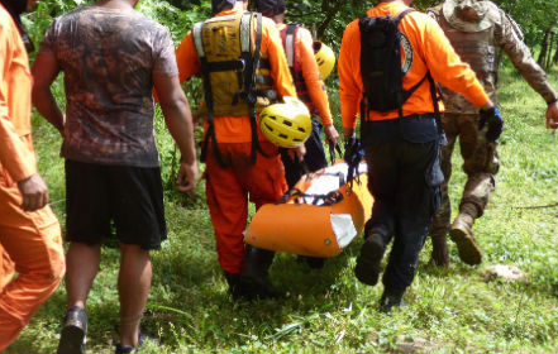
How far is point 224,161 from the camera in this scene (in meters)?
4.92

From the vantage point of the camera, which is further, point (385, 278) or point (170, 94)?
point (385, 278)

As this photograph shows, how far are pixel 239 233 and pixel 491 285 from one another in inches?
82.6

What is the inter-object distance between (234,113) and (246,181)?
535 mm

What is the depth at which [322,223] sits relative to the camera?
4.58 meters

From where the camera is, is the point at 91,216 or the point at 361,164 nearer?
the point at 91,216

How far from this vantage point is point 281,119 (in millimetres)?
4593

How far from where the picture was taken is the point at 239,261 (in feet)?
16.6

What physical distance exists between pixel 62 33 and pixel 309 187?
2048 mm

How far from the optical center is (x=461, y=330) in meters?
4.38

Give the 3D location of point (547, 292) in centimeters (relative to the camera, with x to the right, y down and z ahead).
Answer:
(213, 92, 528)

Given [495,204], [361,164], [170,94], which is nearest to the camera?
[170,94]

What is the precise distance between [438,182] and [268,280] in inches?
56.5

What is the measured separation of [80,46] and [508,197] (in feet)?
20.5

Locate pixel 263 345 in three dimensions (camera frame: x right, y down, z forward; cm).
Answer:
(-10, 106, 424)

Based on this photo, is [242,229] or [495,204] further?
[495,204]

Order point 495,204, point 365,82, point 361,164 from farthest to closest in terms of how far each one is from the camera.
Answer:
point 495,204, point 361,164, point 365,82

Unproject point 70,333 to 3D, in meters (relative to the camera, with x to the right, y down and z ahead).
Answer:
(-1.13, 0.84, 3.66)

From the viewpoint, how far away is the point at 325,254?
4625 millimetres

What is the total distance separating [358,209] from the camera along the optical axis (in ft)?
16.3

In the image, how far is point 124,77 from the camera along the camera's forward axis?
379 cm

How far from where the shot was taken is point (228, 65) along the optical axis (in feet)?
15.6

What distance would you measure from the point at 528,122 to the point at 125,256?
535 inches
